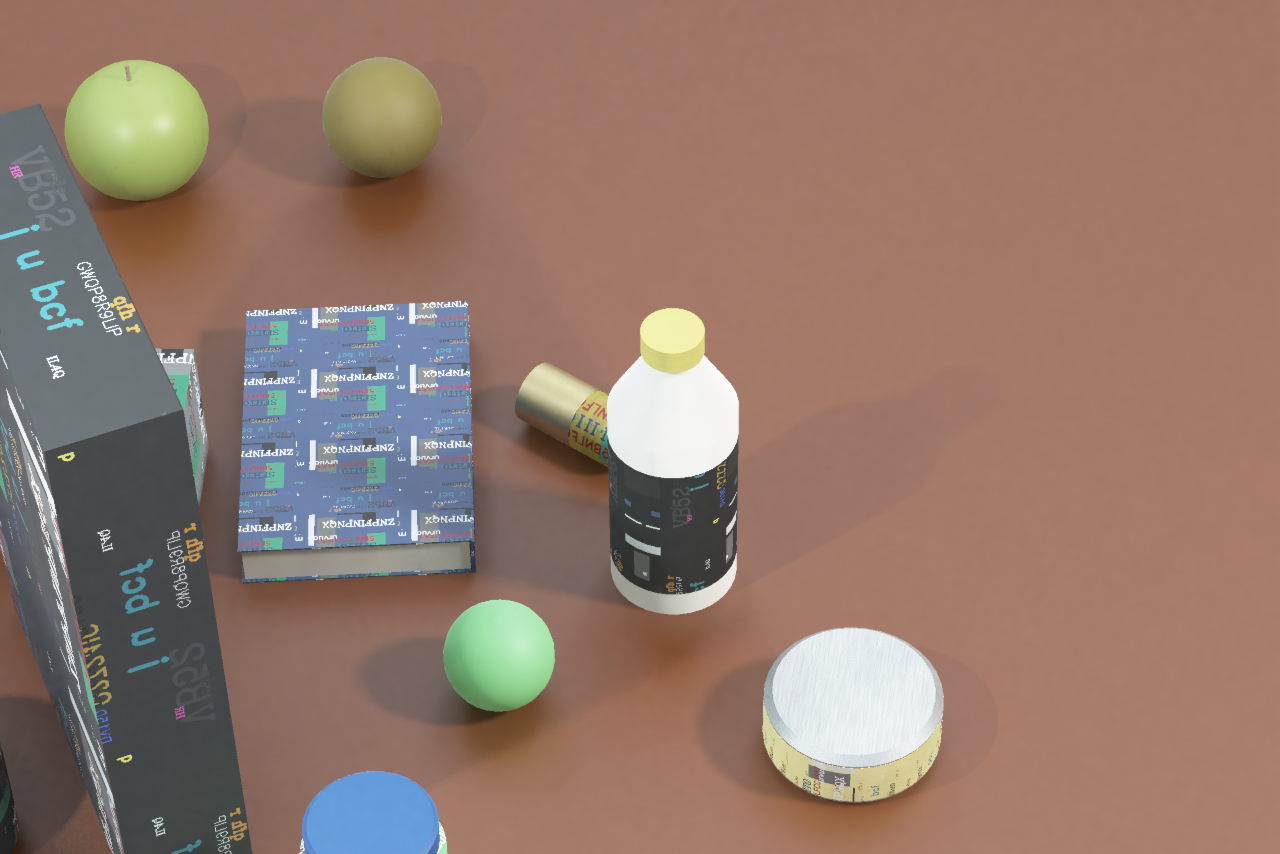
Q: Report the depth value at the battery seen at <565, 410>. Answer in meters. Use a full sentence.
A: The range from the camera to the battery seen at <565, 410> is 1.74 m.
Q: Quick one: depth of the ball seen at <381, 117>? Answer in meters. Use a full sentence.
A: Seen from the camera, the ball seen at <381, 117> lies at a depth of 1.85 m.
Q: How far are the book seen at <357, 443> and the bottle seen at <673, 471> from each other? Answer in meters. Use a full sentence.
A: Between the book seen at <357, 443> and the bottle seen at <673, 471>, the distance is 0.20 m.
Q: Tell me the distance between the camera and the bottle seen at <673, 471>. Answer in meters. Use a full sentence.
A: The z-distance from the camera to the bottle seen at <673, 471> is 1.60 m.
